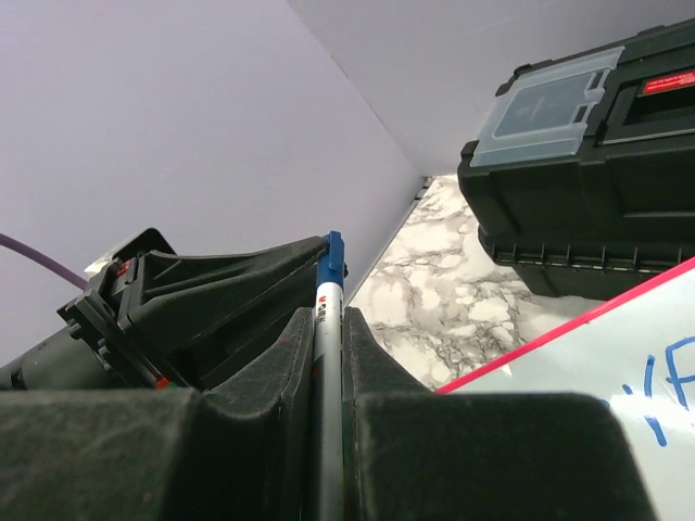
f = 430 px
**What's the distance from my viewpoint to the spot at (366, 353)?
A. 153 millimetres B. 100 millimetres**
B. 100 millimetres

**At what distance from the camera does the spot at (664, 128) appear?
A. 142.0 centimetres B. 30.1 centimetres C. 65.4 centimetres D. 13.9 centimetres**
B. 30.1 centimetres

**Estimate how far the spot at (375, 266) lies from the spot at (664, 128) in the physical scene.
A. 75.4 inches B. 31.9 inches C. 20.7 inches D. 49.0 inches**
C. 20.7 inches

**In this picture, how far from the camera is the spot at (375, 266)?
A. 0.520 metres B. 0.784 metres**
B. 0.784 metres

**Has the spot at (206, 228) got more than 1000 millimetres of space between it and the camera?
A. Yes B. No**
B. No

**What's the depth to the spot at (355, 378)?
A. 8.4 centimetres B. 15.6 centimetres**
A. 8.4 centimetres

